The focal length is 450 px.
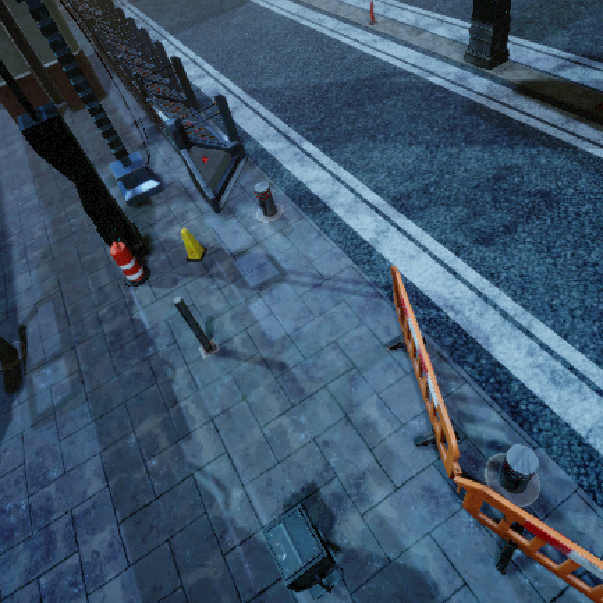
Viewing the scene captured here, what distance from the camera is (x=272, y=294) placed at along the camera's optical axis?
6041 millimetres

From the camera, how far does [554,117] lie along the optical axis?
7089mm

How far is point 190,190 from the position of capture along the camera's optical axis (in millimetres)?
7766

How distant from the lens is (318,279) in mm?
6049

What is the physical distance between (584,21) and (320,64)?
17.7 ft

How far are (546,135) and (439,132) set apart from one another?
63.4 inches

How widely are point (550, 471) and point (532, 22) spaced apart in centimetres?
919

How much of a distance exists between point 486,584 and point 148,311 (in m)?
4.83

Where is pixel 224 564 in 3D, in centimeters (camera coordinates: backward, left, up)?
(-434, 71, -235)

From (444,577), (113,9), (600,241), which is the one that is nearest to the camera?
(444,577)

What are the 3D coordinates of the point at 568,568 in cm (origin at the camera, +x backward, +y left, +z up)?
(-344, -187, -184)

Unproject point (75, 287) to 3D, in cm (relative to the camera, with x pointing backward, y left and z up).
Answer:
(-683, 351, 25)

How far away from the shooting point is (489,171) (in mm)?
6638

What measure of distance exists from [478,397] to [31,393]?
5.41 m

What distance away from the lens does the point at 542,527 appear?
3218 millimetres

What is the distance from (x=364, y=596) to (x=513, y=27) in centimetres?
1049

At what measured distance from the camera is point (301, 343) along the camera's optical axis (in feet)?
18.1

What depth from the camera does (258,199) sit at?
6699 millimetres

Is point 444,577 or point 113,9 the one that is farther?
point 113,9

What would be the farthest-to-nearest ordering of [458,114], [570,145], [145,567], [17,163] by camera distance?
[17,163]
[458,114]
[570,145]
[145,567]

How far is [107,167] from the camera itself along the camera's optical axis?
28.6ft

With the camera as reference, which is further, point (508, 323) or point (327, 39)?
point (327, 39)
